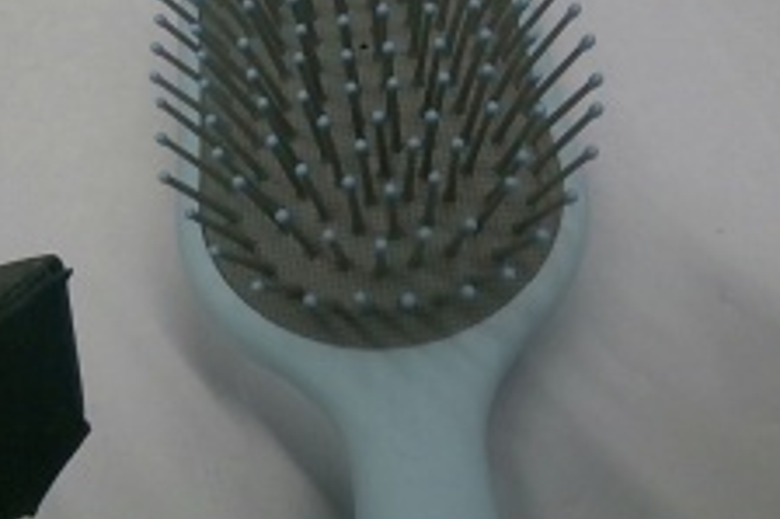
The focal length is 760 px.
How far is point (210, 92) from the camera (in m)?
0.116
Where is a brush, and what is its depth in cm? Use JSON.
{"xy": [377, 106], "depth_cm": 12.3}
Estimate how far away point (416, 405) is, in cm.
11.2
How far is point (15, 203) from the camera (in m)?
0.154
